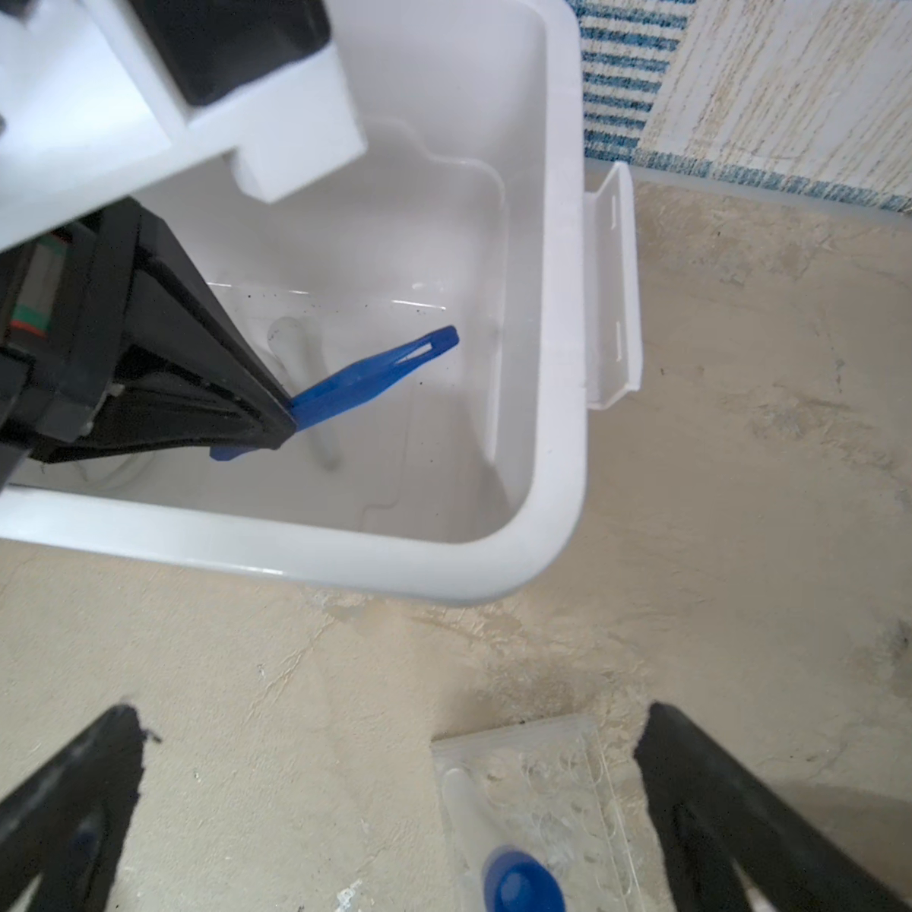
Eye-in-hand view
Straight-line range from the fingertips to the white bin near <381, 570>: 1.4in.
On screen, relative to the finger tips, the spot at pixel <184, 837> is lower.
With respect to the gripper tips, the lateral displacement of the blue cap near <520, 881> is 1.1in right.
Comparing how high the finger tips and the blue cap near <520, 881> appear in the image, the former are higher.
